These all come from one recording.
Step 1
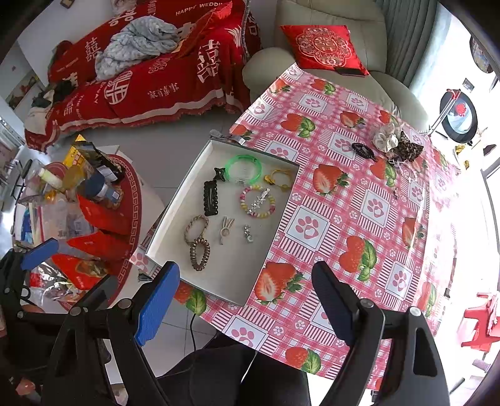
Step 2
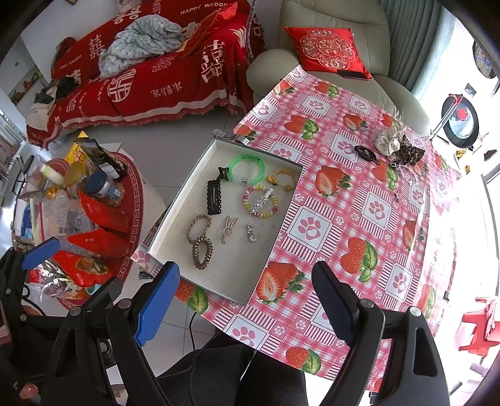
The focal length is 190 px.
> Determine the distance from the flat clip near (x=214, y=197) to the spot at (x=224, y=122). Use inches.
approximately 38.7 in
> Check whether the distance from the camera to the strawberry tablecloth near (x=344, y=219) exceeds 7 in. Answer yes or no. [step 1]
yes
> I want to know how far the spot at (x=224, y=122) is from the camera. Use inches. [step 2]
approximately 46.4 in
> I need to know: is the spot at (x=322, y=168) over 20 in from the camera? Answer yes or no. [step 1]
no
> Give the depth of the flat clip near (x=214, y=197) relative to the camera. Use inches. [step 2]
approximately 15.2 in
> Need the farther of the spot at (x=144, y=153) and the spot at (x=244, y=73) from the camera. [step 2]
the spot at (x=144, y=153)
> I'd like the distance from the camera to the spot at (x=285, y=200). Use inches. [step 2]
approximately 15.0 in
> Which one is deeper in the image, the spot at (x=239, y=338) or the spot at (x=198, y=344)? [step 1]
the spot at (x=198, y=344)
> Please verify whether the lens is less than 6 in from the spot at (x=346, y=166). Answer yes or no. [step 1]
no
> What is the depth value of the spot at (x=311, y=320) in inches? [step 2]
approximately 11.9 in
